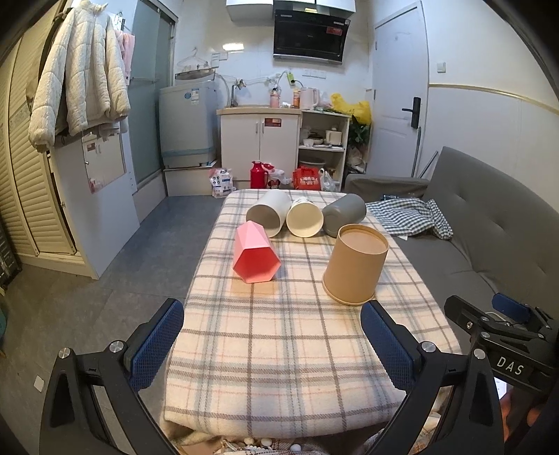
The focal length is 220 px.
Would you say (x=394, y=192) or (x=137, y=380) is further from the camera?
(x=394, y=192)

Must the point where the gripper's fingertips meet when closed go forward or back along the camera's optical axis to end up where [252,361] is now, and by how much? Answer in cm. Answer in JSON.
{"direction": "forward", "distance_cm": 8.0}

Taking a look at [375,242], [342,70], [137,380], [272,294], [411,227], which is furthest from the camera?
[342,70]

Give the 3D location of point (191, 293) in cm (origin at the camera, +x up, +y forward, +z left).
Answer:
(-7.8, 28.9, 11.5)

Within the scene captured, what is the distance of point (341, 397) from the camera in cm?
16.9

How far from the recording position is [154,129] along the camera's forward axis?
1544 millimetres

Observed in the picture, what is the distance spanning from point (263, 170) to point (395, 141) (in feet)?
3.85

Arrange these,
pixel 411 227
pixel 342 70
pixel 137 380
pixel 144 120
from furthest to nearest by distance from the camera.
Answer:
pixel 342 70, pixel 144 120, pixel 411 227, pixel 137 380

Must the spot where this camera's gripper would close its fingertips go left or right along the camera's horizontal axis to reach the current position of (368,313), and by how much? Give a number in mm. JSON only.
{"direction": "right", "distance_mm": 49}

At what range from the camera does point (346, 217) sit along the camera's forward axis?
0.40m

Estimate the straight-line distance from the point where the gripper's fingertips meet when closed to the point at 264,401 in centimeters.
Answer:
13.2

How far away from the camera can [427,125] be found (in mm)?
1043

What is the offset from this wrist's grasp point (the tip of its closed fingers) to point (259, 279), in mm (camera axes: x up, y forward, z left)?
(-25, 185, 17)

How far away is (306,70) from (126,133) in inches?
71.82

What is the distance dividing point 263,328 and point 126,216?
142.3 cm

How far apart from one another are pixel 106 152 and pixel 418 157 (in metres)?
2.08

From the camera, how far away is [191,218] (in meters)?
1.55

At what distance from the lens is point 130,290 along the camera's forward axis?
0.91 meters

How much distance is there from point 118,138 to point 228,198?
1.15 m

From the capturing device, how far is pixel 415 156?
1091mm

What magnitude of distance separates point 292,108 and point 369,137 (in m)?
0.87

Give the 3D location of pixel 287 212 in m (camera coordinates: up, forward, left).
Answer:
(0.053, 0.419, -0.032)

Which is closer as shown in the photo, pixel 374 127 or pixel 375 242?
pixel 375 242

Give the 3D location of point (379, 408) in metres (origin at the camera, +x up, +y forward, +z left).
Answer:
(-0.175, 0.150, -0.112)

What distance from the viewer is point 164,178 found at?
184.3cm

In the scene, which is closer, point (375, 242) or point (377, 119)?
point (375, 242)

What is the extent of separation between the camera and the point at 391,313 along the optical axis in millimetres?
263
